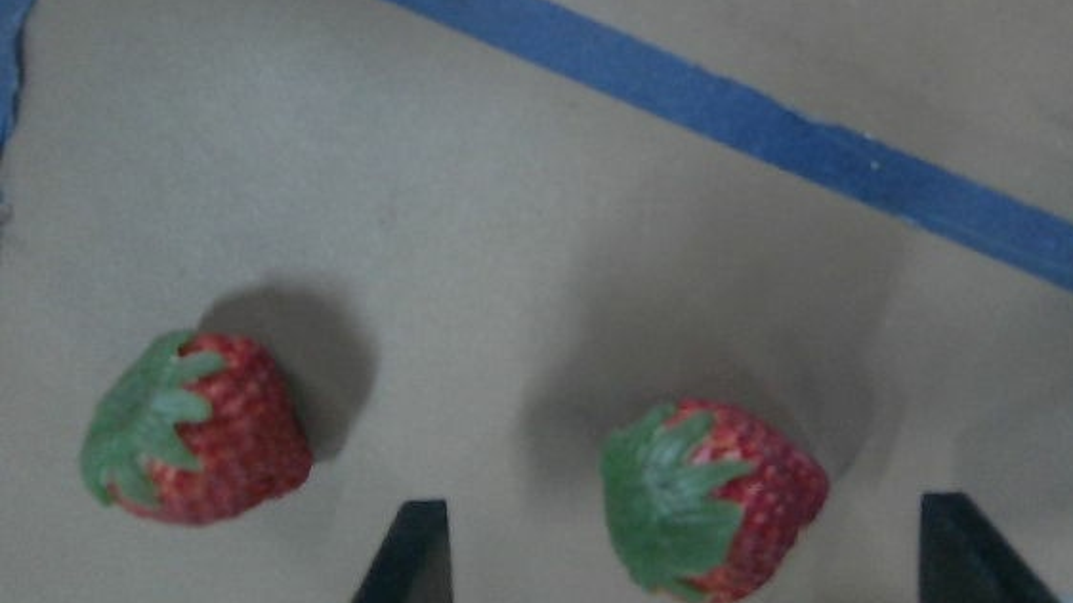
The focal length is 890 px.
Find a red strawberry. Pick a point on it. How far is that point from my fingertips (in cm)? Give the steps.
Where the fingertips would meet: pixel (680, 528), depth ≈ 16.0 cm
Red strawberry: pixel (711, 493), depth ≈ 12.9 cm
Ahead = object depth - fingertip depth = 12.9 - 16.0 = -3.1 cm
Right of the fingertips ≈ 0.2 cm
Down from the fingertips ≈ -1.7 cm
Total distance = √(ahead² + right² + down²) = √((-3.1)² + 0.2² + (-1.7)²) = 3.5 cm
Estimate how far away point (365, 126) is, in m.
0.143
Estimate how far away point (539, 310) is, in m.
0.151
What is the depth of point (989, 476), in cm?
15.1
